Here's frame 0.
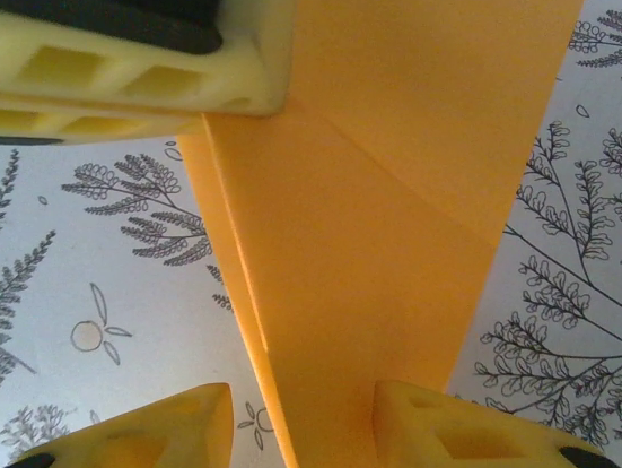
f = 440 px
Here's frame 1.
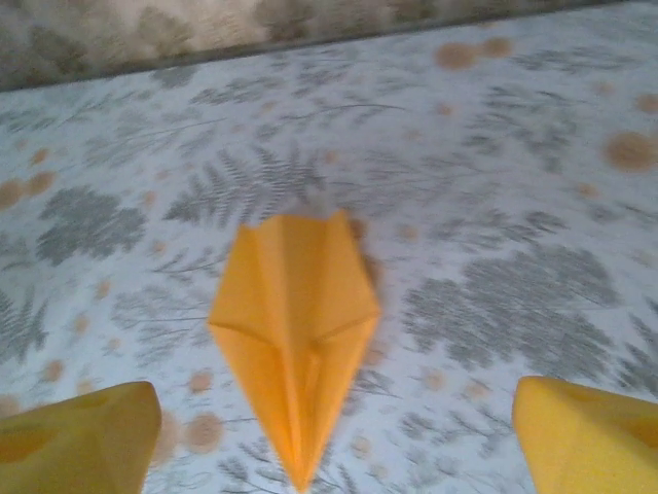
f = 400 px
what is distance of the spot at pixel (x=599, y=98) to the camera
around 354 mm
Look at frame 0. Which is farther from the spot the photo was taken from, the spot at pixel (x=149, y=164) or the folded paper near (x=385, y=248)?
the spot at pixel (x=149, y=164)
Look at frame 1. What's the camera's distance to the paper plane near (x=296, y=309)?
around 293 mm
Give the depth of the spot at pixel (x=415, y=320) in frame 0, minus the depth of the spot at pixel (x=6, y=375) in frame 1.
-245 mm
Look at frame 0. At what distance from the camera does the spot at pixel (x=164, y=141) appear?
around 124 mm
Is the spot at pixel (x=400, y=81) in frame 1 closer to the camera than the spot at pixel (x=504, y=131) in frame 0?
no
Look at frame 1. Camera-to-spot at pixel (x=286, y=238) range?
around 293 mm
